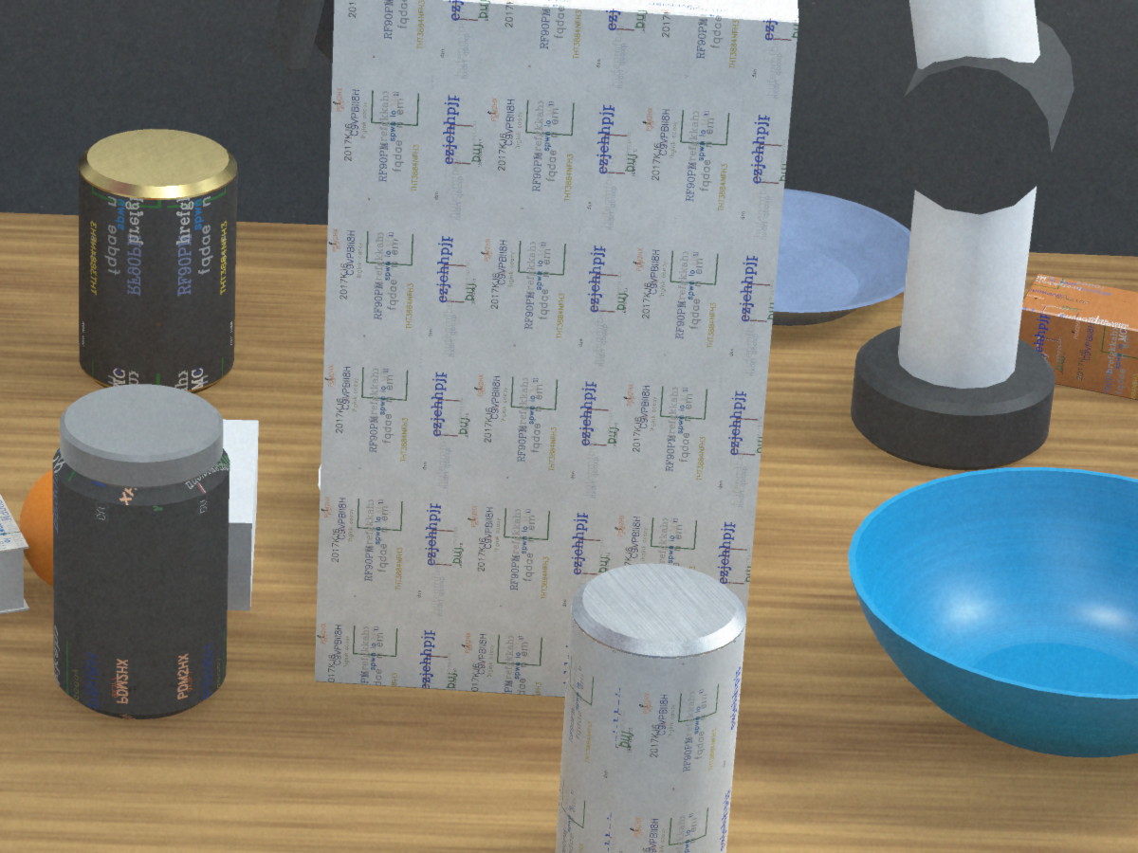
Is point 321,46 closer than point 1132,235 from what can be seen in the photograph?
Yes

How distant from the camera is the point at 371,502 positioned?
162.3 centimetres

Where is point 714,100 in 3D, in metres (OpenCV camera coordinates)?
(0.056, -0.126, 1.536)

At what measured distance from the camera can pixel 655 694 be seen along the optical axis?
1476 mm

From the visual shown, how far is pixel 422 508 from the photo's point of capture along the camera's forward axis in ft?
5.326

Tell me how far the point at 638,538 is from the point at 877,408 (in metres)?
0.270

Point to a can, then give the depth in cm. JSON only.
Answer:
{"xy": [650, 713], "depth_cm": 148.0}

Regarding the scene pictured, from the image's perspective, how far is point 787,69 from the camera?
5.016 feet

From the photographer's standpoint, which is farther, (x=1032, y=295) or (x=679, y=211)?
(x=1032, y=295)

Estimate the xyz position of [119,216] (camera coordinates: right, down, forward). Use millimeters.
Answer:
(-208, -97, 1837)

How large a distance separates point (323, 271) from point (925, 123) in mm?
366

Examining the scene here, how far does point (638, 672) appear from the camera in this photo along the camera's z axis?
1472mm

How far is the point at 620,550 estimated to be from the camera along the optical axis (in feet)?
5.346

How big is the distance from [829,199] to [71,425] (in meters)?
0.600

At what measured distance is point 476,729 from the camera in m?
1.638

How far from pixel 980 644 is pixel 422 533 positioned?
0.837 feet

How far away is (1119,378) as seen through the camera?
1.934 meters
